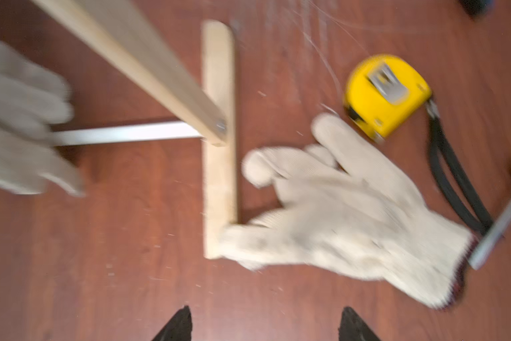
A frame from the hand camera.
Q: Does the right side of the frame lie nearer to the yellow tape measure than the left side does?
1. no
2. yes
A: 2.
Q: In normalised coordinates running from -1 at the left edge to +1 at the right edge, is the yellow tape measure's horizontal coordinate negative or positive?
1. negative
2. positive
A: 2.
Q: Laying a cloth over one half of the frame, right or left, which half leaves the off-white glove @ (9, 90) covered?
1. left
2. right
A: 1.
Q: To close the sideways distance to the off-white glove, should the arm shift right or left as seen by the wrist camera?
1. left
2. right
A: 1.
